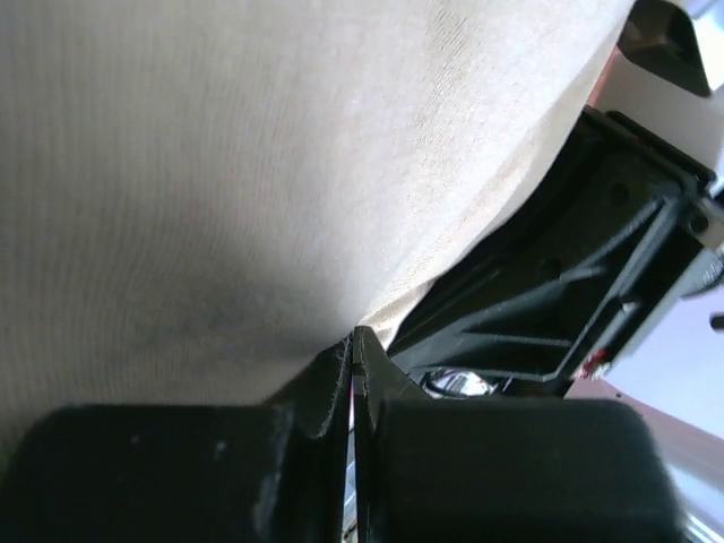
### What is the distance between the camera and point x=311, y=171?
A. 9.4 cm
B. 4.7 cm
A

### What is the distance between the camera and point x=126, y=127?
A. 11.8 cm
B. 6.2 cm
B

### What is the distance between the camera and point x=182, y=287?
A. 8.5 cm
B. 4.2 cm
A

